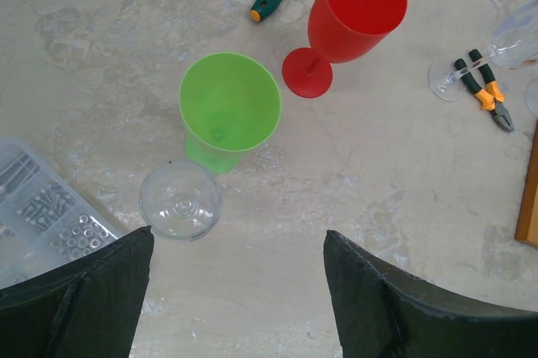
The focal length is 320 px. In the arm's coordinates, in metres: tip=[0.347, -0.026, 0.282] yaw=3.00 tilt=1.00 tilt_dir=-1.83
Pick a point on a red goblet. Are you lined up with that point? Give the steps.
Red goblet: at (333, 37)
Spot straight below the gripper: (208, 232)
Offset right in the image ≈ 0.107 m
Offset up in the image ≈ 0.186 m
Image right, in the arm's axes = (cos(yaw), sin(yaw)) = (cos(3.00), sin(3.00)) = (-0.990, 0.141)
Image up, in the arm's axes = (-sin(yaw), cos(yaw)) = (-0.141, -0.990)
Move = offset right · image right + offset up · image up = 0.107 · (-0.990, 0.141) + 0.186 · (-0.141, -0.990) = (-0.132, -0.169) m
Target = tip + move = (0.347, -0.026) + (-0.132, -0.169) = (0.215, -0.195) m
Length of the move = √((-0.132)² + (-0.169)²) = 0.214 m
Lined up (within 0.02 m)? 0.214 ≥ 0.02, so no
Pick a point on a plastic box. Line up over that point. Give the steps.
Plastic box: at (18, 225)
Spot straight below the gripper: (208, 232)
Offset right in the image ≈ -0.211 m
Offset up in the image ≈ 0.007 m
Image right, in the arm's axes = (cos(yaw), sin(yaw)) = (cos(3.00), sin(3.00)) = (-0.990, 0.141)
Image up, in the arm's axes = (-sin(yaw), cos(yaw)) = (-0.141, -0.990)
Move = offset right · image right + offset up · image up = -0.211 · (-0.990, 0.141) + 0.007 · (-0.141, -0.990) = (0.208, -0.037) m
Target = tip + move = (0.347, -0.026) + (0.208, -0.037) = (0.555, -0.063) m
Length of the move = √(0.208² + (-0.037)²) = 0.211 m
Lined up before moving (within 0.02 m)? 0.211 ≥ 0.02, so no
